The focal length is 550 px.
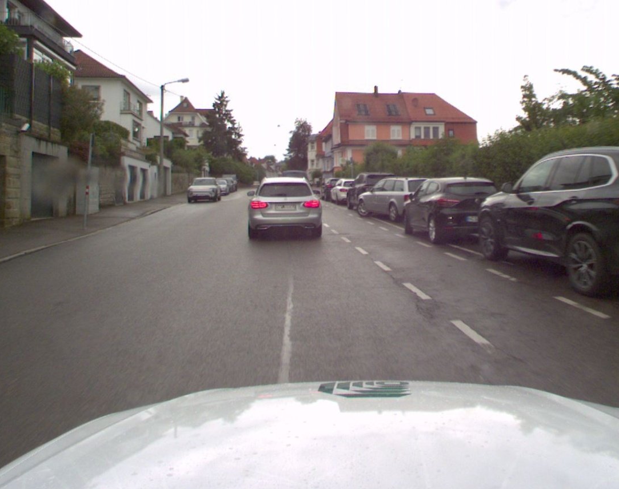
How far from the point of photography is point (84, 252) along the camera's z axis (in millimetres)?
12024

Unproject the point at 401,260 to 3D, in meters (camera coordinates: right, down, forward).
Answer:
(1.53, 0.23, 8.95)

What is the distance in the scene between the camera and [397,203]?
1760 cm

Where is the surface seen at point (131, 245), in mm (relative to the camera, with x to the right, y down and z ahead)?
(-3896, -55, 12939)

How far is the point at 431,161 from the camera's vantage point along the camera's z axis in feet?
80.4

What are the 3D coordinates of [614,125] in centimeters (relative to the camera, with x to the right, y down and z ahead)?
(682, -260, 1152)

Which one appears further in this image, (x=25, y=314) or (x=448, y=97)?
(x=448, y=97)

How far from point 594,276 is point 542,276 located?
1099mm

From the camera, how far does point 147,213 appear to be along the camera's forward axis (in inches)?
947

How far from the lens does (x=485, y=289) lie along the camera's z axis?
6661mm

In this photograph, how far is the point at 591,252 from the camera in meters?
6.30

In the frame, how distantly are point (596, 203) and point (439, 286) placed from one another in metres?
2.11

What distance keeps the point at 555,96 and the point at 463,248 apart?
964 cm

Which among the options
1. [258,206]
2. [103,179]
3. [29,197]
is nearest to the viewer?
[258,206]

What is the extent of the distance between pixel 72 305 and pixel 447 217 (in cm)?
737

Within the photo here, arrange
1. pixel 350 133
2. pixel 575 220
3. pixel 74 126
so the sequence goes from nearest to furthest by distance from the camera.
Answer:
pixel 575 220
pixel 74 126
pixel 350 133

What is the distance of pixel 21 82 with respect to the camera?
18.2 m

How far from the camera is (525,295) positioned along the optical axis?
20.7ft

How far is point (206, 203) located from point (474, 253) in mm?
22384

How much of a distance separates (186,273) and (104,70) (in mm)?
51219

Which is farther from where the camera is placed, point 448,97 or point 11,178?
point 448,97

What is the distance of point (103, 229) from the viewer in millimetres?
17635

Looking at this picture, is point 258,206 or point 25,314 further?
point 258,206
